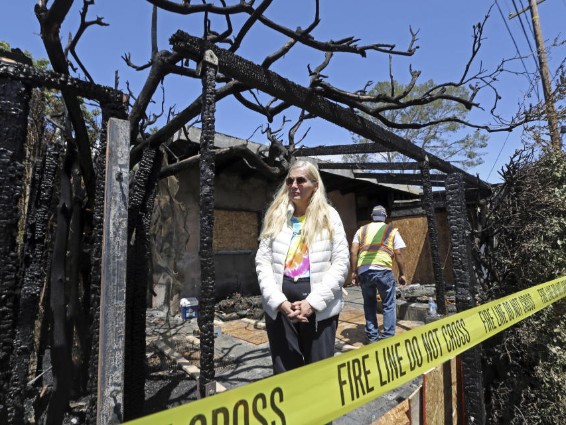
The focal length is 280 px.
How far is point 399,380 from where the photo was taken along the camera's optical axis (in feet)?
4.87

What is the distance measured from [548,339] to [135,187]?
182 inches

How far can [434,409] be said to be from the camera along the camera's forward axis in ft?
8.46

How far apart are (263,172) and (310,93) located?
3.83 m

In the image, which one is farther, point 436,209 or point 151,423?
point 436,209

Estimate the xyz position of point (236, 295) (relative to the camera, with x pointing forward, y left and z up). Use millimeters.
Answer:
(7813, 1262, -2263)

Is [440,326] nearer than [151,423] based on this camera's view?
No

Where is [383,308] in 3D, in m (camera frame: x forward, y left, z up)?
(3.93, -1.41, -1.34)

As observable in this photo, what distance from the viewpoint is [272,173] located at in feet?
22.6

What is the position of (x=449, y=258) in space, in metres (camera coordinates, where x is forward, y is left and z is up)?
(9.54, -5.70, -1.57)

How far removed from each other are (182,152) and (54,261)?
17.3 ft

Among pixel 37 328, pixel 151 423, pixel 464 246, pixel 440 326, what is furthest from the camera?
pixel 37 328

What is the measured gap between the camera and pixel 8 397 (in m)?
1.79

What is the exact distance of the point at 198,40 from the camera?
225 centimetres

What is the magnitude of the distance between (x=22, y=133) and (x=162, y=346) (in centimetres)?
351

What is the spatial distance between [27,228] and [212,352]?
2189 millimetres

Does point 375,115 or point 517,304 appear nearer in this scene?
point 517,304

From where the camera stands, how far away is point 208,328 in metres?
2.10

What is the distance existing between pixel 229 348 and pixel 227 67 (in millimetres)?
3868

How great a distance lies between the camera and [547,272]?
3131 millimetres

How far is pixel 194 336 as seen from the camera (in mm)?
5078

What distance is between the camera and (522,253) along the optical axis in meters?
3.18

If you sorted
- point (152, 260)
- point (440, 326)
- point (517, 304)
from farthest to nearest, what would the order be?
point (152, 260) > point (517, 304) > point (440, 326)
